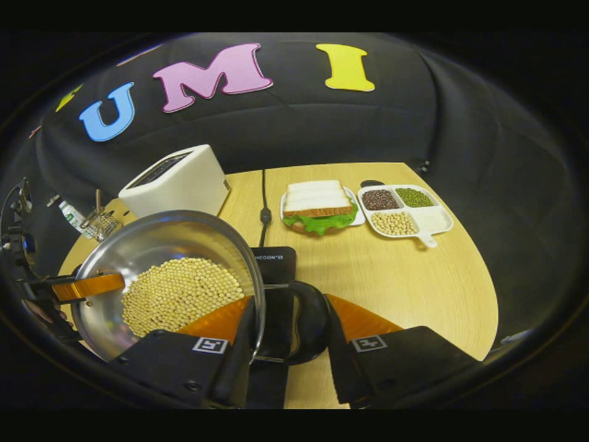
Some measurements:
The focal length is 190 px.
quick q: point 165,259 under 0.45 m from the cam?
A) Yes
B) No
A) Yes
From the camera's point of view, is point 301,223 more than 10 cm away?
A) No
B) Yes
B) Yes
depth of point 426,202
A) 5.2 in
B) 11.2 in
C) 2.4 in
B) 11.2 in
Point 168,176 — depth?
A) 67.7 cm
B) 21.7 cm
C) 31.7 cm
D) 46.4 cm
B) 21.7 cm
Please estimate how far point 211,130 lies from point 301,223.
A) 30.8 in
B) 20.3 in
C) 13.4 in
B) 20.3 in
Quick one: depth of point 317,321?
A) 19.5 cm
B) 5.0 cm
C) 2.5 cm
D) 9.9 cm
D) 9.9 cm
